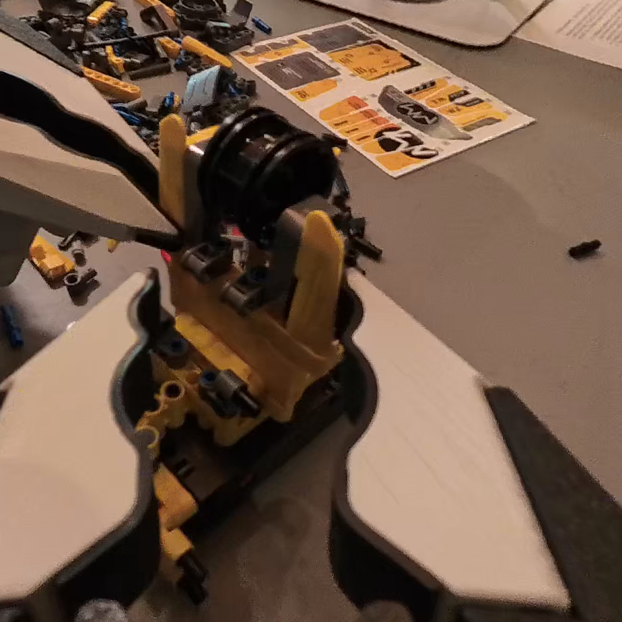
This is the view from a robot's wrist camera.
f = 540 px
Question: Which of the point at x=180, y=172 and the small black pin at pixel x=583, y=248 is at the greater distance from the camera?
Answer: the small black pin at pixel x=583, y=248

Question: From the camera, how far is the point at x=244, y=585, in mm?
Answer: 170 mm

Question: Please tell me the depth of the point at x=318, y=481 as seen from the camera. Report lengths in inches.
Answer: 8 in

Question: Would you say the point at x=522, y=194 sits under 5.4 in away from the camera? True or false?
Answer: false

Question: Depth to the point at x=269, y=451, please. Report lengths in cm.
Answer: 17 cm

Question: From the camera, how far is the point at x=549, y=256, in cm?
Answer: 30 cm

